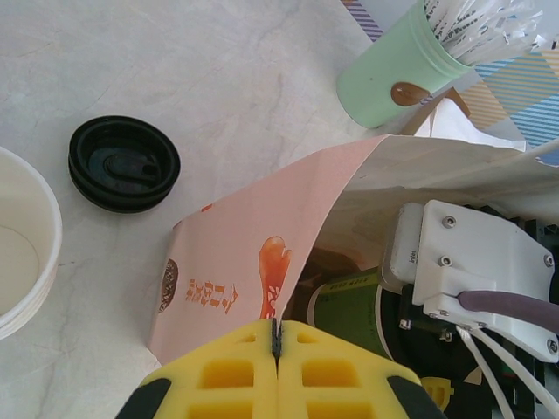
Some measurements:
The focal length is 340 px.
Moving sideways, through which edge could the white cup leave the frame after the shorter trip: left or right?
left

Does the black lid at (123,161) fail to be farther from the camera than the white cup?
no

By the rule that equal-sized things look smaller with distance, which of two equal-sized objects at these positions would seem smallest, the white cup or the black lid?
the black lid

